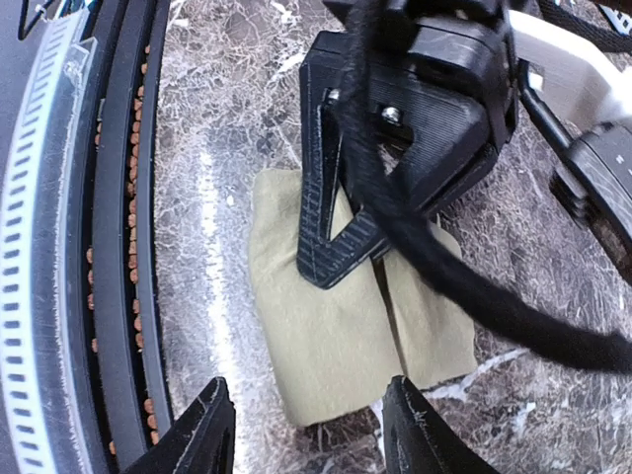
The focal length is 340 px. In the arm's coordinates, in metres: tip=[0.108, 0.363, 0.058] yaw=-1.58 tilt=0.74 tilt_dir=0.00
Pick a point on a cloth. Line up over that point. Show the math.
Cloth: pixel (339, 345)
Where the gripper would land: (308, 401)
Gap right in the picture ≈ 0.010 m
Gap up in the picture ≈ 0.020 m
Picture right, in the arm's axes = (cos(yaw), sin(yaw)) = (cos(-1.58), sin(-1.58)) = (-0.009, -1.000)
Picture up, in the arm's axes = (-sin(yaw), cos(yaw)) = (1.000, -0.009)
Move = gap right × picture right + gap up × picture up = 0.010 × (-0.009, -1.000) + 0.020 × (1.000, -0.009) = (0.020, -0.010) m
New position = tip + move = (0.108, 0.363) + (0.020, -0.010) = (0.128, 0.353) m
Length of the move = √(0.020² + (-0.010)²) = 0.022 m
Lined up to begin with (within 0.02 m)? 0.022 ≥ 0.02, so no
